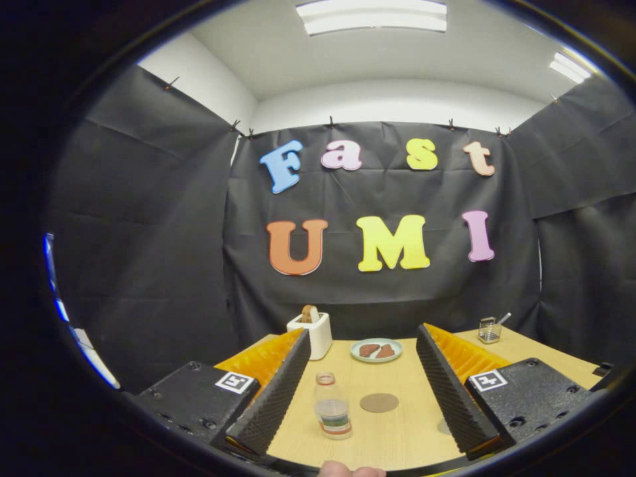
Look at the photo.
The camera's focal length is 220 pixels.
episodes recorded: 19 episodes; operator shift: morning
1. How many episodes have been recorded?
19 episodes
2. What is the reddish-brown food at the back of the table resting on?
The reddish-brown food is resting on a pale round plate.
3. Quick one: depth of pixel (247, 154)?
Approximately 1.33 m
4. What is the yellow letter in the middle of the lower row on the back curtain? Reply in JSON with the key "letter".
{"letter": "M"}
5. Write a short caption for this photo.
Robot gripper facing a tabletop with food
